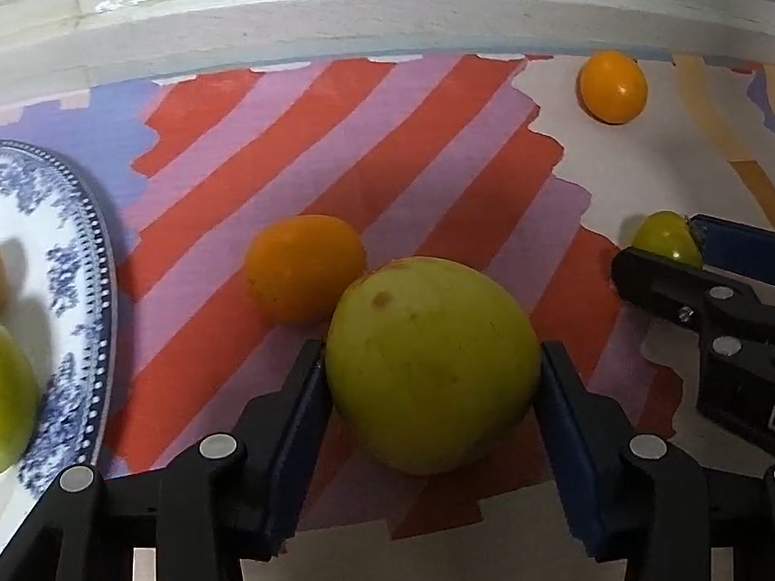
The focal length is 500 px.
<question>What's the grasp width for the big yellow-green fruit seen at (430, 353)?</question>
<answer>I'd put it at 4.4 centimeters.</answer>
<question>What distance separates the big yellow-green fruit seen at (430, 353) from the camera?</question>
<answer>Its depth is about 9.3 centimeters.</answer>
